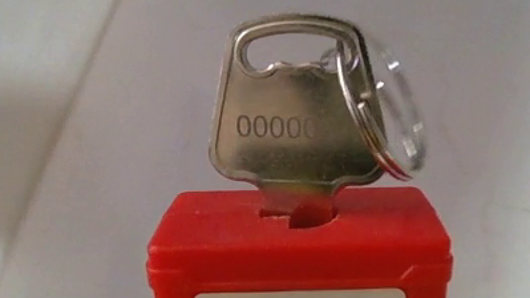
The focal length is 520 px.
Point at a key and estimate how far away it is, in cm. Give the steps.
Pixel: (287, 136)
Opposite edges: (216, 106), (355, 123)
Size in the image = √((355 − 216)² + (123 − 106)²) = 140 px
Physical size ≈ 1.9 cm
Distance from the camera = focal length × physical size ÷ size in the image = 520 × 1.9 ÷ 140 = 7.1 cm
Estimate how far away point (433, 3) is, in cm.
29.8
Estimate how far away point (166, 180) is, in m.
0.405
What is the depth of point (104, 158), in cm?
47.8
